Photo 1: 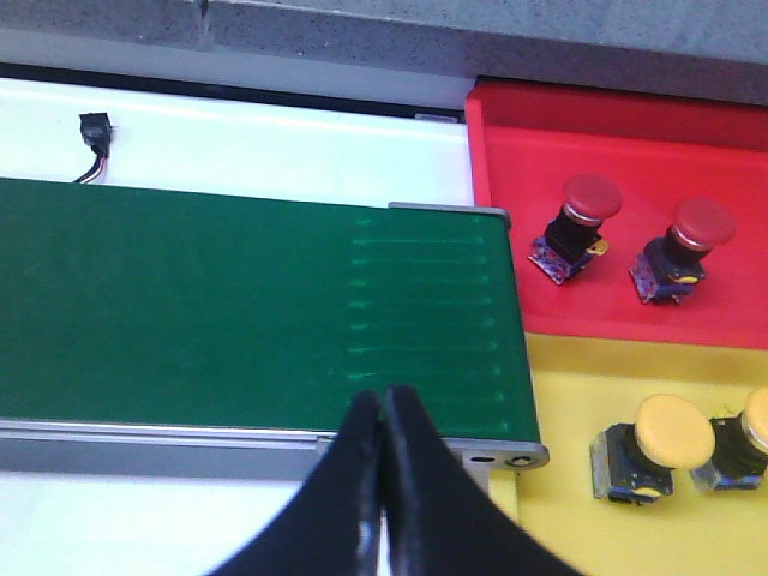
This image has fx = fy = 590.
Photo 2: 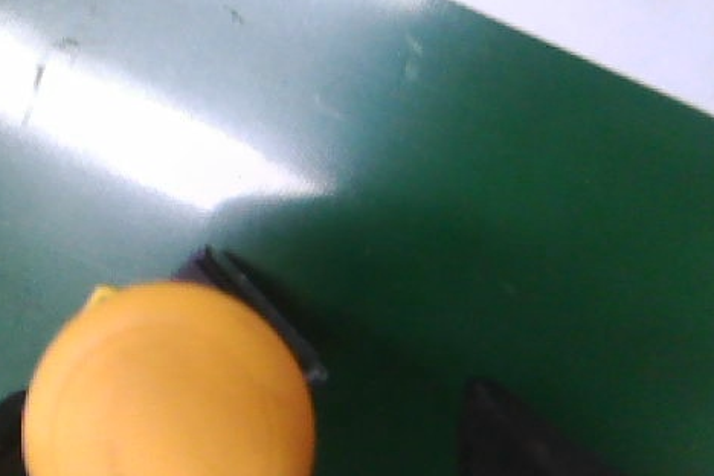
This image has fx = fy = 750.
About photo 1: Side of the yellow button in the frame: right.
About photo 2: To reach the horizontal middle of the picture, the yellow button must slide right.
